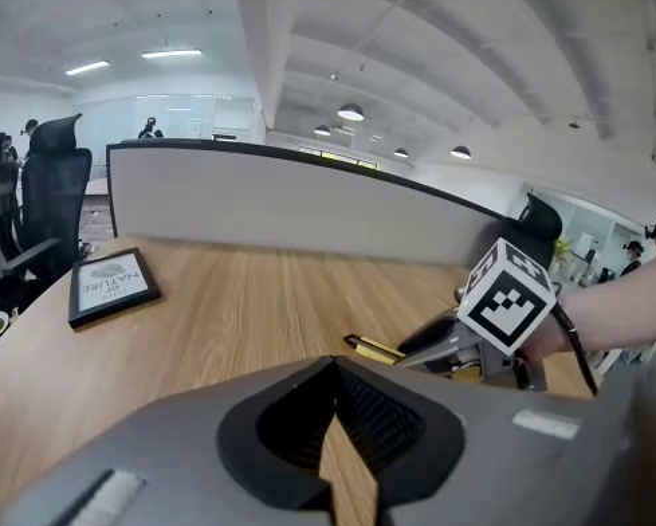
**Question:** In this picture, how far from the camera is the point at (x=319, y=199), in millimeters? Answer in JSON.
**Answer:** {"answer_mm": 545}

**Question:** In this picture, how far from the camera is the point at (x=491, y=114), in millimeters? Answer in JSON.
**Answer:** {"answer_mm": 3822}

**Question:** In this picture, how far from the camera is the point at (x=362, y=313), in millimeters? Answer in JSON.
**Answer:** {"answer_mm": 389}

